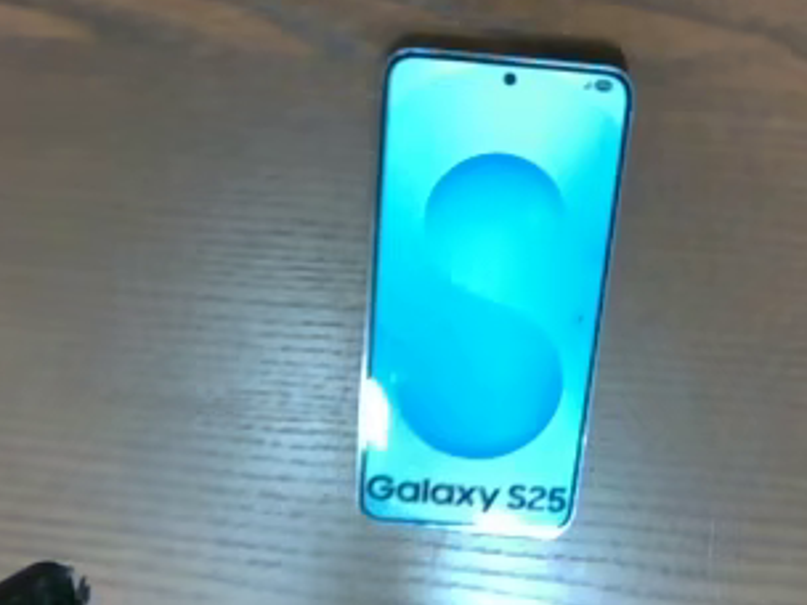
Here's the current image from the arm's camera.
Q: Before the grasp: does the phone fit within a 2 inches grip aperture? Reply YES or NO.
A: NO
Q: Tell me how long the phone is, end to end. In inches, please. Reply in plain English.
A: Estimated 5.8 inches.
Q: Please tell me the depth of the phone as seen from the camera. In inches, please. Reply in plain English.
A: About 9.4 inches.
